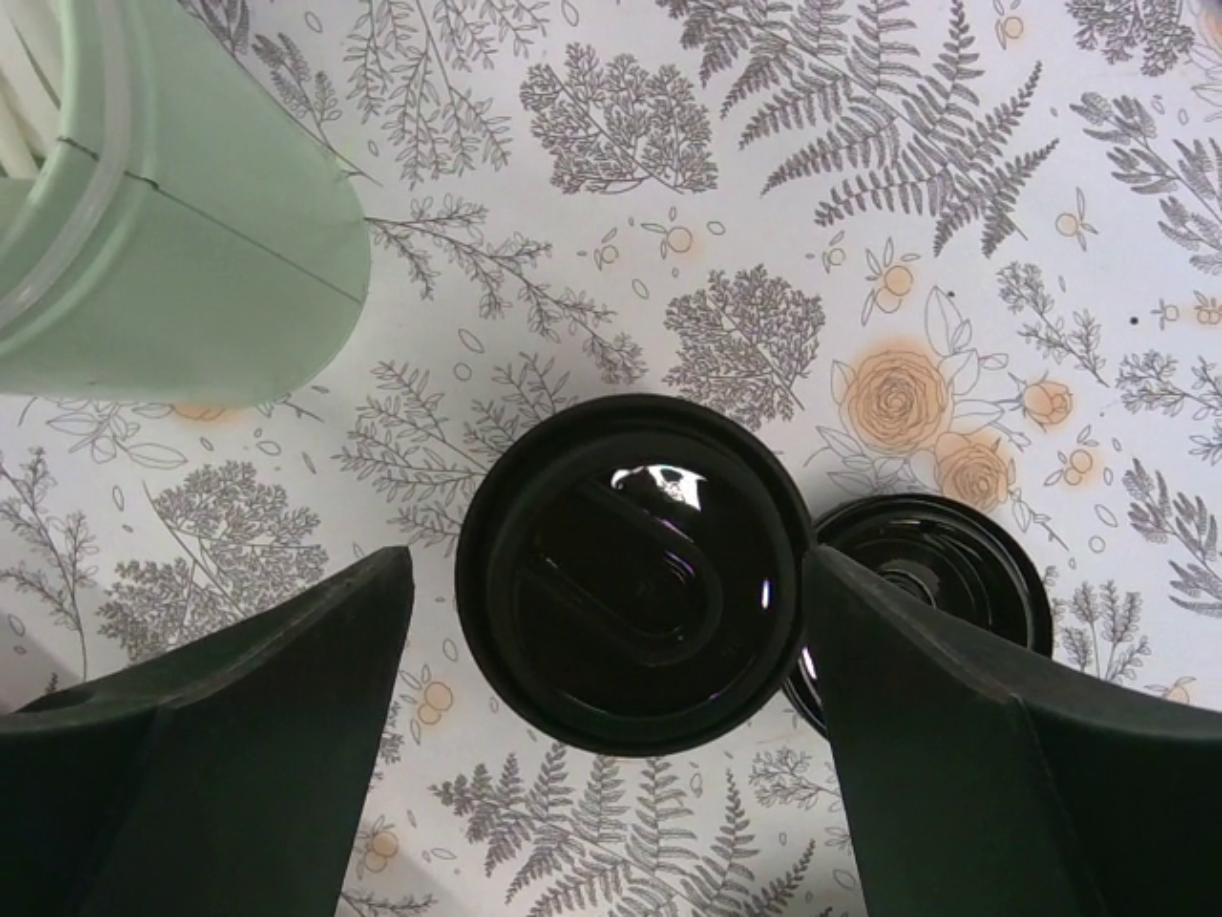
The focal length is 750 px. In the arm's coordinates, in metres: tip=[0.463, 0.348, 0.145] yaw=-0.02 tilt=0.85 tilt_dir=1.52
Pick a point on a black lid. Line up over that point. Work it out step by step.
Black lid: at (634, 543)
Spot straight below the gripper: (602, 549)
Error right in the picture ≈ 0.007 m
Error up in the picture ≈ 0.001 m
Picture right, in the arm's axes = (cos(yaw), sin(yaw)) = (cos(-0.02), sin(-0.02)) = (1.000, -0.020)
Picture up, in the arm's axes = (-sin(yaw), cos(yaw)) = (0.020, 1.000)
Move = error right * picture right + error up * picture up = 0.007 * (1.000, -0.020) + 0.001 * (0.020, 1.000) = (0.007, 0.001) m
New position = tip + move = (0.463, 0.348) + (0.007, 0.001) = (0.470, 0.349) m
Distance to move = sqrt(0.007^2 + 0.001^2) = 0.007 m
Lined up before moving (within 0.02 m)? 0.007 < 0.02, so yes
